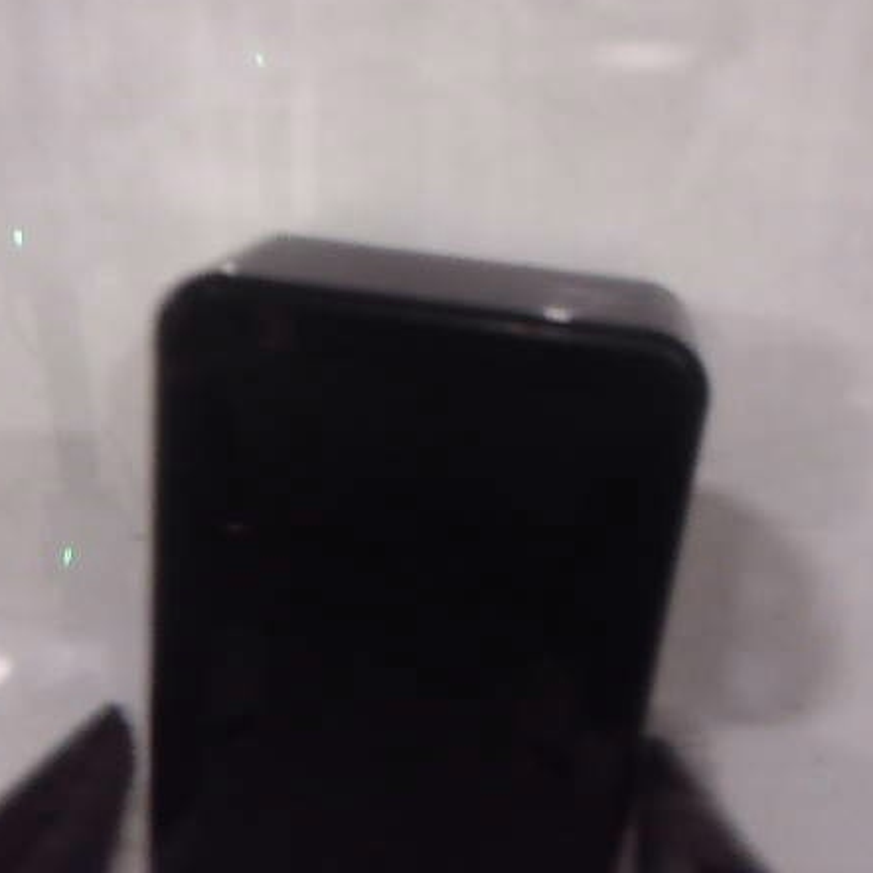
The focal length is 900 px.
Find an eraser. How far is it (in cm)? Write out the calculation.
Pixel: (419, 557)
Edge pixels: (155, 555), (678, 555)
Size in pixels = 678 - 155 = 523 px
Actual size ≈ 5.9 cm
Depth = focal length × actual size / size in pixels = 900 × 5.9 / 523 = 10.2 cm
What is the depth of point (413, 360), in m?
0.094
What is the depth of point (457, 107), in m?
0.100
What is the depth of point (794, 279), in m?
0.102
